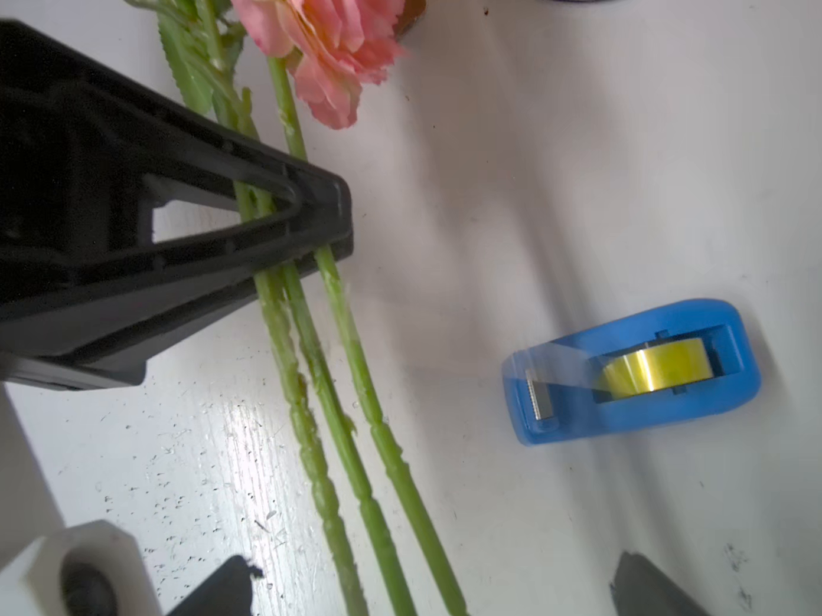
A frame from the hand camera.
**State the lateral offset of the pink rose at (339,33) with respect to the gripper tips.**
left: 2.9 centimetres

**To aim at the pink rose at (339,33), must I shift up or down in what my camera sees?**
up

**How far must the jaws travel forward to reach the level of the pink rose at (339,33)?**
7.4 centimetres

